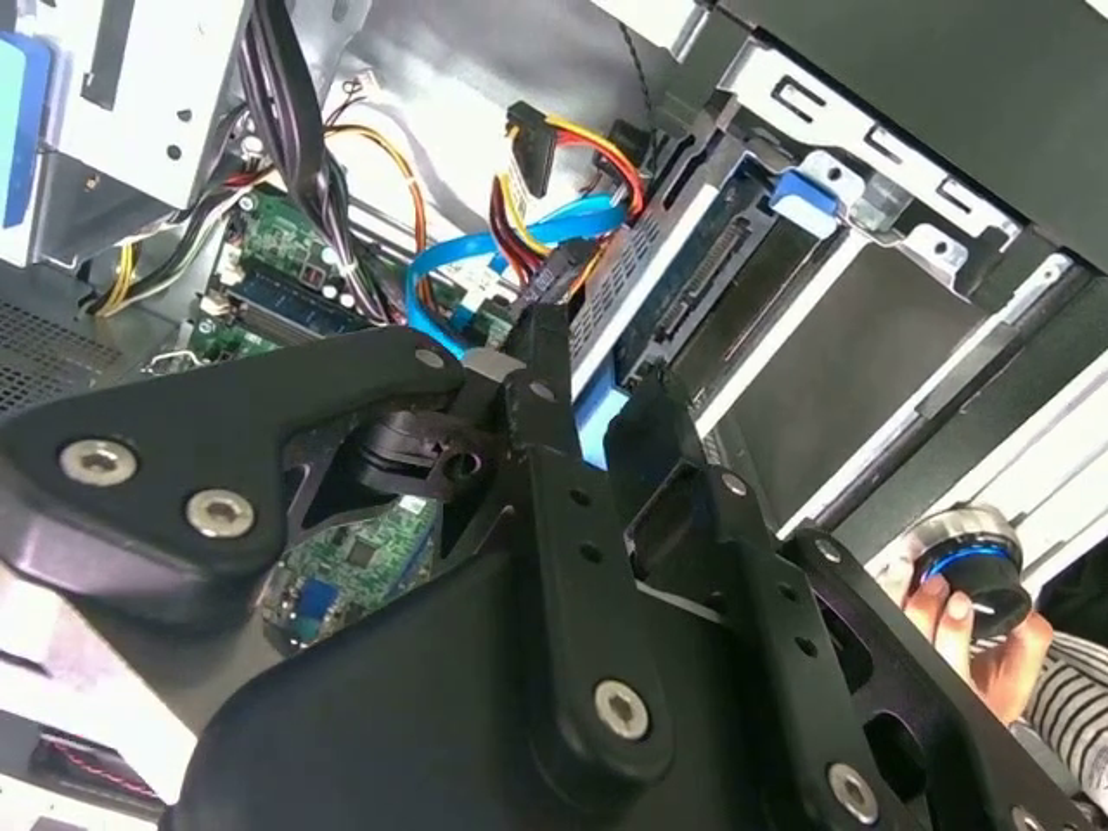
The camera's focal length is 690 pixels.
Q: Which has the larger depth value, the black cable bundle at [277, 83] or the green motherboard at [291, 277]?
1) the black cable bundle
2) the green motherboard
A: 2)
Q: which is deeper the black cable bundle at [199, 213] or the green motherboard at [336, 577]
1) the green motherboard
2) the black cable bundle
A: 1)
